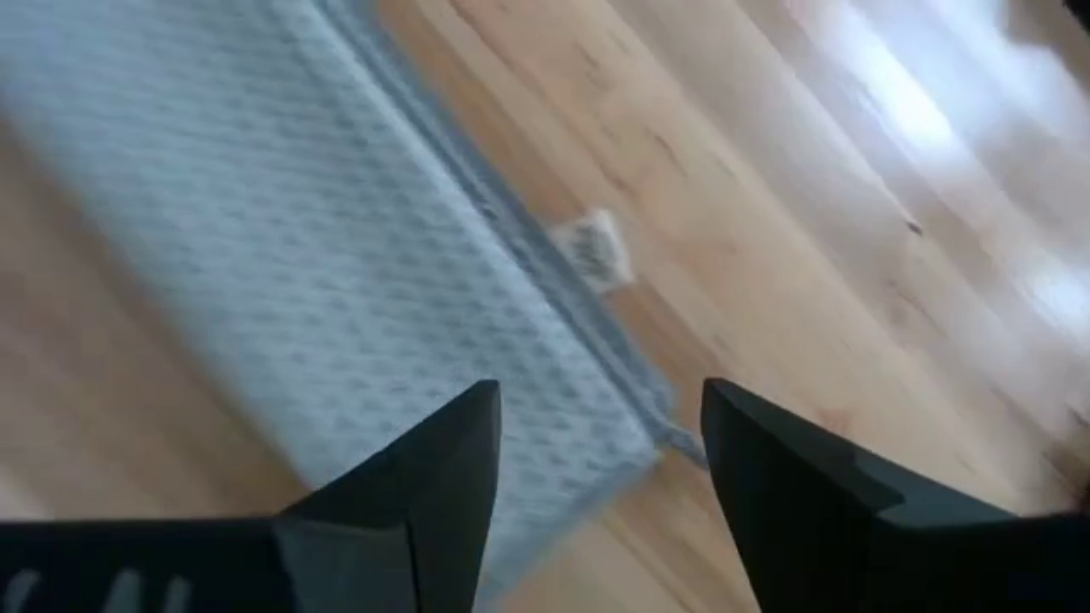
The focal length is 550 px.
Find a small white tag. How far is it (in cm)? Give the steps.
Position in the image: (591, 247)
Endpoints: (578, 219), (610, 290)
Apparent size = √((610 − 578)² + (290 − 219)²) = 78 px
Actual size ≈ 2.6 cm
Depth = focal length × actual size ÷ apparent size = 550 × 2.6 ÷ 78 = 18.3 cm
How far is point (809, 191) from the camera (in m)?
0.21
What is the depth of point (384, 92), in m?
0.17
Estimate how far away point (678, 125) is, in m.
0.20
